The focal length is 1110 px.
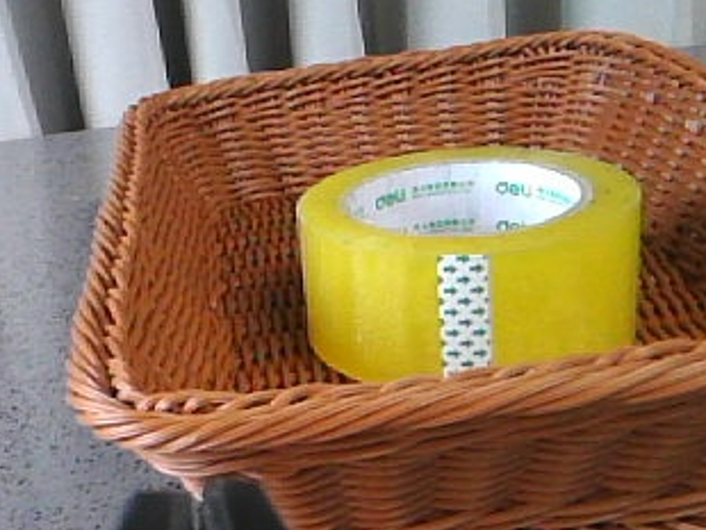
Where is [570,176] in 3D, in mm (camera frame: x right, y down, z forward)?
(72, -30, 385)

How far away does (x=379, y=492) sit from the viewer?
0.882 ft

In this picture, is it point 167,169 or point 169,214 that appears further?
point 167,169

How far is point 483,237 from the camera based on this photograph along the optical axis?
0.336m

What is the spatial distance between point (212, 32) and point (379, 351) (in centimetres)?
44.8

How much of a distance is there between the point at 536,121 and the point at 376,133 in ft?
0.249

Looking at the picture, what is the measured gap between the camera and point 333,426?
0.238 metres

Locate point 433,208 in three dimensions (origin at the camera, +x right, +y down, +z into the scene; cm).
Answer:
(2.9, -2.1, 41.2)

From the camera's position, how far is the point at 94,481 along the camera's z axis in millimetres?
341

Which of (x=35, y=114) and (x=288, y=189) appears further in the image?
(x=35, y=114)

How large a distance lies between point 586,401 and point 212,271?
0.765 ft

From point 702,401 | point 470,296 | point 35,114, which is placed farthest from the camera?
point 35,114

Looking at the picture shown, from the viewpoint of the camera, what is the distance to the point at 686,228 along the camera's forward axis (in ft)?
1.426

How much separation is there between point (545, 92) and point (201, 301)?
0.750 ft

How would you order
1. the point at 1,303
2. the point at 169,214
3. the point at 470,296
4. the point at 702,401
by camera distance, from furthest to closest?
the point at 1,303 > the point at 169,214 > the point at 470,296 > the point at 702,401

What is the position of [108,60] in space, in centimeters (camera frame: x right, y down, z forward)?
(-16.4, -13.8, 74.0)

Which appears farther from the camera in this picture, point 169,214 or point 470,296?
point 169,214

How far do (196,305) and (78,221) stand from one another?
0.204m

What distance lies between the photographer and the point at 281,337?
40.3 centimetres

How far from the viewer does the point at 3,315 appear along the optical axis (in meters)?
0.467

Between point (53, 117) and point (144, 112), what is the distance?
28.2 cm

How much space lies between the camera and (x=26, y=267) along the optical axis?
516mm

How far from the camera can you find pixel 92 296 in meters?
0.309
